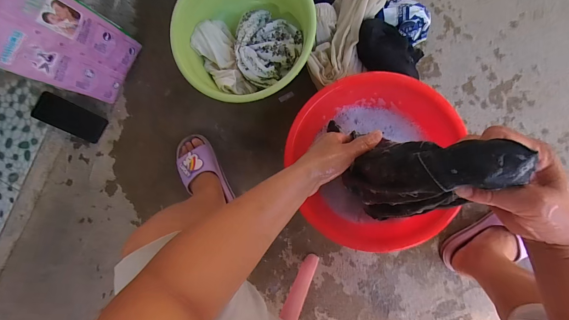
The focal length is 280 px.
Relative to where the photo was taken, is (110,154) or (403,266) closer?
(403,266)

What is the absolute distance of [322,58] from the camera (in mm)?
675

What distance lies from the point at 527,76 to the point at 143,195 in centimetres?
100.7

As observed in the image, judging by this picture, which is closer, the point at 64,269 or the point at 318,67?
the point at 318,67

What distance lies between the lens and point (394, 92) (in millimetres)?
635

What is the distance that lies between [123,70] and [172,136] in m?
0.210

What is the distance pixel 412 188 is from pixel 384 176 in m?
0.039

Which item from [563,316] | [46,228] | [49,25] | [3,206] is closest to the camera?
[563,316]

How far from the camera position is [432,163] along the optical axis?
0.257m

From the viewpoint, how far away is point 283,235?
729 millimetres

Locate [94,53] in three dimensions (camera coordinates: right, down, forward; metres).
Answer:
(-0.458, -0.257, 0.678)

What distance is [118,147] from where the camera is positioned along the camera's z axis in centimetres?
79.2

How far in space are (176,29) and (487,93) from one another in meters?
0.747

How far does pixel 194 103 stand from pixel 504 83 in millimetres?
774

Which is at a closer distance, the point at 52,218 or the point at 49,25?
the point at 49,25

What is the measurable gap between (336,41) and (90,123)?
68.9cm

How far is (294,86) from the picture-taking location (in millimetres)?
748

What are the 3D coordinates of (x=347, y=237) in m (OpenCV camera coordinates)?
(0.129, 0.158, 0.581)

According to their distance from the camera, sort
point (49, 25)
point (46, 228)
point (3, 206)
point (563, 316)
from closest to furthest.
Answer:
point (563, 316)
point (49, 25)
point (3, 206)
point (46, 228)

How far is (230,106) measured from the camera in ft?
2.371

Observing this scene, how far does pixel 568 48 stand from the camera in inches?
26.22

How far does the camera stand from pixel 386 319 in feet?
2.237

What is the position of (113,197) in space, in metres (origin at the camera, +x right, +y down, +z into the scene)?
(-0.471, 0.104, 0.777)
